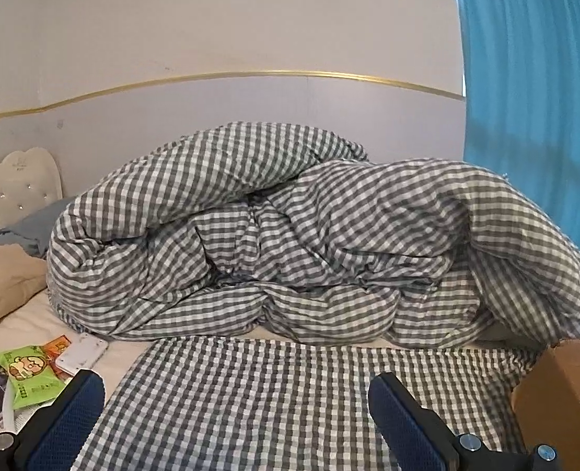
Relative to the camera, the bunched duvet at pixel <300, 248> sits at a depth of 0.57 m.
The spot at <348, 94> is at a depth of 1.25 m.
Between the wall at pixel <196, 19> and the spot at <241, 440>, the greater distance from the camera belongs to the wall at pixel <196, 19>.
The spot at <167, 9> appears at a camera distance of 1.11 m.
